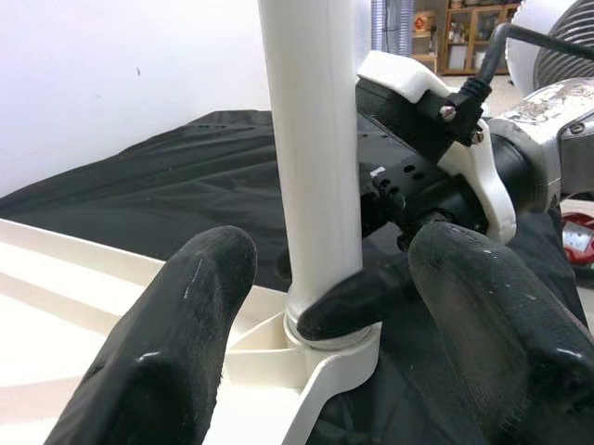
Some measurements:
From the viewpoint, the surface at x=57, y=128 is farther than the surface at x=339, y=99 by approximately 15.4 inches.
Between the surface at x=216, y=365 and the surface at x=21, y=280, the greater distance from the camera belongs to the surface at x=21, y=280.
In this image, the depth of the surface at x=466, y=297 is roughly 2.9 inches.
The camera is separated from the surface at x=189, y=286 by 2.7 inches.
The vector from the surface at x=189, y=286 to the surface at x=57, y=128 has a length of 23.5 inches.
